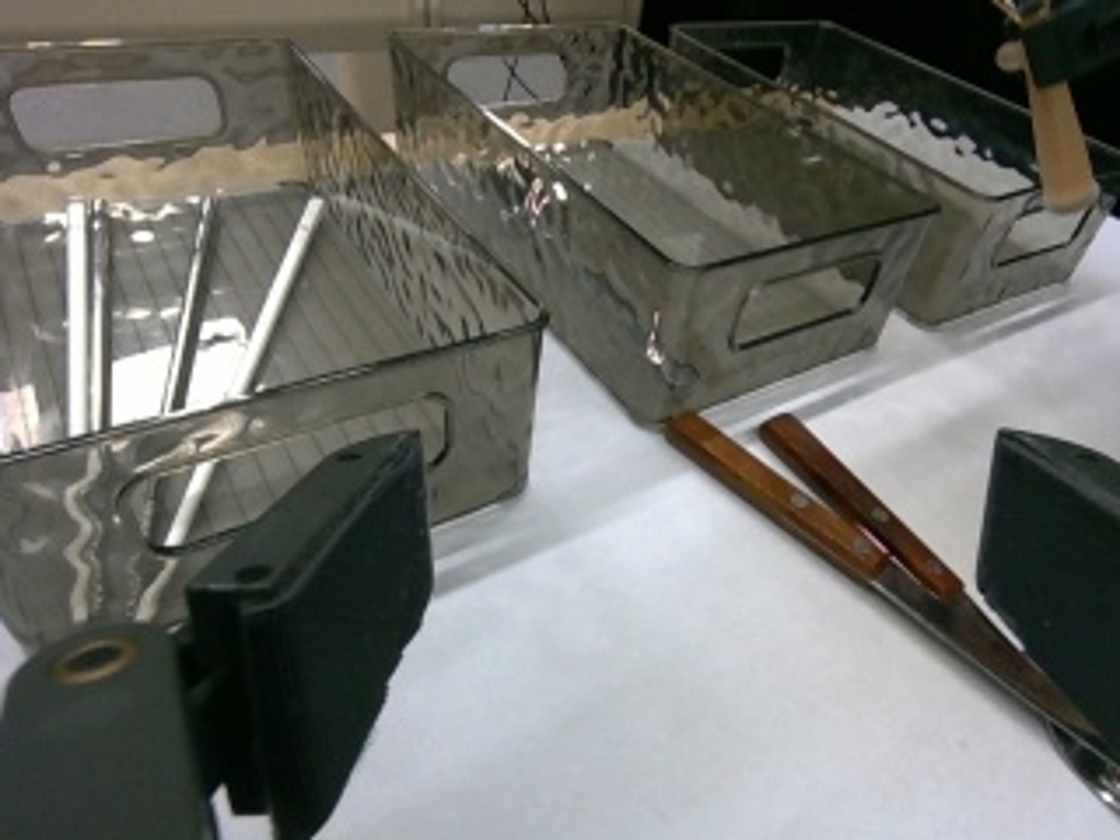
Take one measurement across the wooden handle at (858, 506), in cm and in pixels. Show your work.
Real size ≈ 9.7 cm
Endpoints: (769, 420), (952, 598)
Size in the image = √((952 − 769)² + (598 − 420)²) = 255 px
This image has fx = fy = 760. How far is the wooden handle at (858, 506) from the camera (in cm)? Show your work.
Depth = focal length × real size / size in the image = 760 × 9.7 / 255 = 28.9 cm
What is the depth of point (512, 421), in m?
0.244
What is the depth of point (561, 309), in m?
0.332
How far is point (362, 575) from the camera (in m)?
0.076
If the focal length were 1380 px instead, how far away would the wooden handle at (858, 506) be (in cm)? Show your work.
Depth = focal length × real size / size in the image = 1380 × 9.7 / 255 = 52.5 cm
